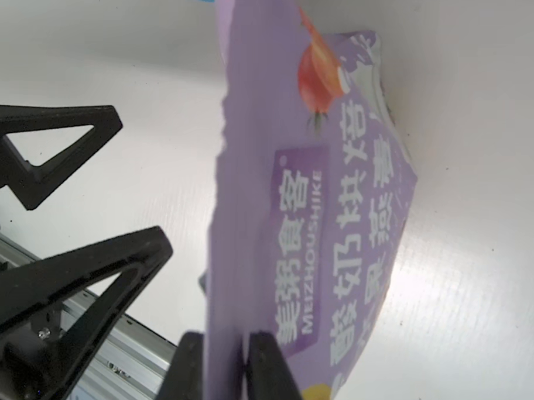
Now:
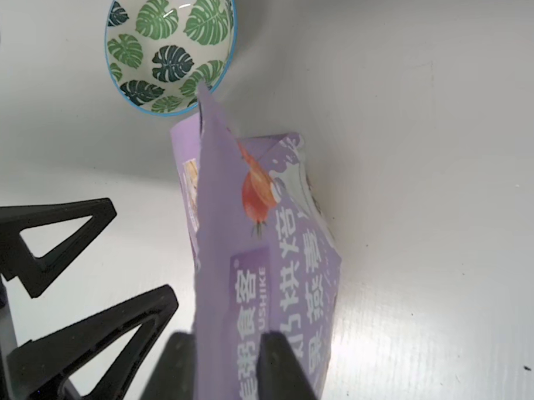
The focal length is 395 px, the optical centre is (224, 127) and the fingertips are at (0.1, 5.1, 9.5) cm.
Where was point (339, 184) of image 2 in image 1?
[418, 94]
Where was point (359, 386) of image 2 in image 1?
[415, 317]
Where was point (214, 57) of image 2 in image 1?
out of view
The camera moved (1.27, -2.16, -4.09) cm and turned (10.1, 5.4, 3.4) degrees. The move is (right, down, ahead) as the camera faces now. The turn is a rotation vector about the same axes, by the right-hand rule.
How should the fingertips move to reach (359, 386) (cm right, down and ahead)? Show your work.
Match in image 1: (415, 317)
Lens distortion: small
Without the rotation = (415, 317) rotated by (-10.1, -5.4, -3.4) degrees = (401, 389)
Disparity in x = 401 − 359 = 42 px
Pixels from centre = 401 − 224 = 177 px
Depth = (focal length × move right − pixels from centre × move ahead) ÷ disparity = (395 × 1.27 − 177 × (-4.09)) ÷ 42 = (501.65 − (-723.93)) ÷ 42 = 1225.58 ÷ 42 = 29.2 cm
Right of the camera ≈ 10.0 cm
Down from the camera ≈ 17.9 cm
Offset = (right, down, depth) − fingertips = (10.0, 17.9, 29.2) − (0.1, 5.1, 9.5) = (9.9, 12.8, 19.7) cm
Would the fingertips close on that exact spot? no
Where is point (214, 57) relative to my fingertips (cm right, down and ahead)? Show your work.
Match in image 1: out of view, so can't triangulate
Depth by eye ≈ 34.3 cm
Right of the camera ≈ -0.9 cm
Down from the camera ≈ -5.6 cm
Offset = (right, down, depth) − fingertips = (-0.9, -5.6, 34.3) − (0.1, 5.1, 9.5) = (-1.0, -10.7, 24.8) cm
Would the fingertips close on that exact spot? no
